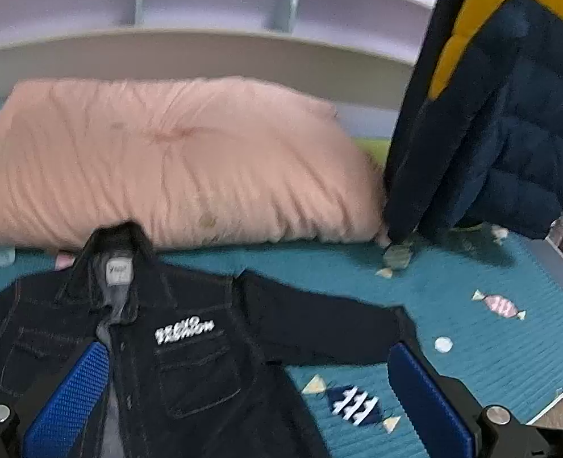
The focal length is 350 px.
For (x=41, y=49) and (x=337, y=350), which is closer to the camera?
(x=337, y=350)

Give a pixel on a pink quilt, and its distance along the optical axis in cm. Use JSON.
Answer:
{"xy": [160, 168], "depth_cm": 59.9}

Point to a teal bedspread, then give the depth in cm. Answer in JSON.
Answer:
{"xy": [472, 356], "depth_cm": 58.5}

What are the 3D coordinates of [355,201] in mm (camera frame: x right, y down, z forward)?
(151, -57, 697)

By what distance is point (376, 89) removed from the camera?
1212 millimetres

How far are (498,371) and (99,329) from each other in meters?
0.747

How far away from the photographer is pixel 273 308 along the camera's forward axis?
0.594 metres

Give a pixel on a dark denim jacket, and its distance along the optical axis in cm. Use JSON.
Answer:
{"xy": [189, 374], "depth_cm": 46.4}

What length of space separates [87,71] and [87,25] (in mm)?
152

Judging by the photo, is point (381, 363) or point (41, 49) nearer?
point (381, 363)

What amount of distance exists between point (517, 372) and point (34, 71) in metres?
1.514

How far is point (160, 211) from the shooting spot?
58.9 centimetres

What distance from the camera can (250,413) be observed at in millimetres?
429

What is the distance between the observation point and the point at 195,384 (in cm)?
45.2

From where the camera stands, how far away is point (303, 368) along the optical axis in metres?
0.517

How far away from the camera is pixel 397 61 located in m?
1.114

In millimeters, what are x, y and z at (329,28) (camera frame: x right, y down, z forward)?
(170, -649, 999)

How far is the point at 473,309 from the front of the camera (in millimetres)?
695

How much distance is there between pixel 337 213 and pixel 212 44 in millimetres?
664

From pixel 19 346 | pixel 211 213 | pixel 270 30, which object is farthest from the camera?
pixel 270 30
